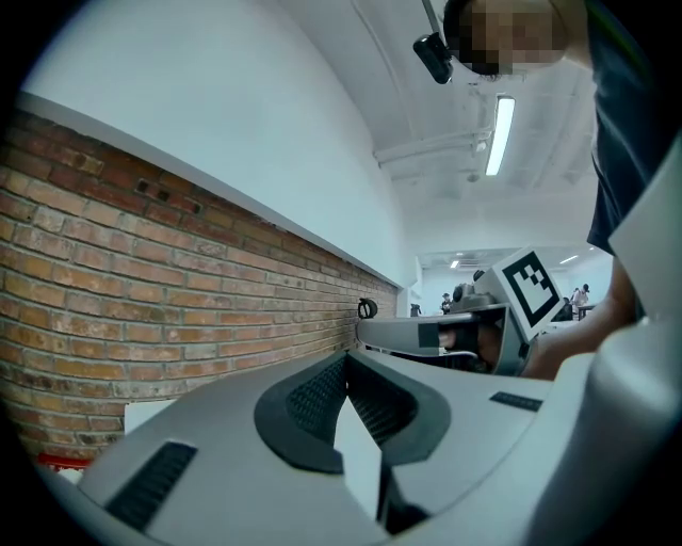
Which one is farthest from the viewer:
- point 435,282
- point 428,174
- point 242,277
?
point 435,282

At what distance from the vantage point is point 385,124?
4.842 ft

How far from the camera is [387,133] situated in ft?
5.237

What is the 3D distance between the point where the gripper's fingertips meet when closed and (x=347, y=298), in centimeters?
116.3

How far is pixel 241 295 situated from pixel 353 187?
1012mm

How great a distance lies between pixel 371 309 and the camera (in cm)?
109.2

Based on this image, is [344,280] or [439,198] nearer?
[344,280]

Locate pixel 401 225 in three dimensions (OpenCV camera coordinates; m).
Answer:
(1.050, -0.829, 2.728)

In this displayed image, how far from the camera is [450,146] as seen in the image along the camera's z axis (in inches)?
51.71

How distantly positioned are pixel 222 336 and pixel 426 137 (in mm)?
2667

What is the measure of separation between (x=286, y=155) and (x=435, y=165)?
7.842ft

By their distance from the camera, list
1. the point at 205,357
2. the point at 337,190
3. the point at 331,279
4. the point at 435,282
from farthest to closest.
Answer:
the point at 435,282 → the point at 331,279 → the point at 337,190 → the point at 205,357

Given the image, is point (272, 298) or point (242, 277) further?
point (272, 298)

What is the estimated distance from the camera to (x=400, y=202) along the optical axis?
288.0cm

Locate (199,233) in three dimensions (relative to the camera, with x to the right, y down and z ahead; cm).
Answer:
(-47.2, -12.8, 42.2)

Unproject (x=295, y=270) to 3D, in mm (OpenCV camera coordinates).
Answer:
(-241, -7, 808)

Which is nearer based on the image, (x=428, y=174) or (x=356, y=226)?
(x=356, y=226)

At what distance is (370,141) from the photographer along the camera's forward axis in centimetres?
156.5

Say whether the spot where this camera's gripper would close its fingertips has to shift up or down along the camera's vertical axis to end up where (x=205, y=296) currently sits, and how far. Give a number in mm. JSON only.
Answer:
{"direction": "down", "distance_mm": 30}

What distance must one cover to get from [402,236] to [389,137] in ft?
5.267

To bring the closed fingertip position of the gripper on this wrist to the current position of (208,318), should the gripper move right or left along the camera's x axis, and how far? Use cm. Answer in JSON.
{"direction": "left", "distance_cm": 45.8}

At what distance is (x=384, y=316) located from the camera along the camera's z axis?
2141 millimetres

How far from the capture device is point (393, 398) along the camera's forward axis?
0.065 metres

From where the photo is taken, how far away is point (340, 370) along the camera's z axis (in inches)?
3.77

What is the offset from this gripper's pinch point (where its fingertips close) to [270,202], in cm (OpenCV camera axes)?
(-26.5, -30.1, 40.7)

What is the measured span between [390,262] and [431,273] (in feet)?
17.964

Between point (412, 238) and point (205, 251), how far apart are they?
320.8 centimetres
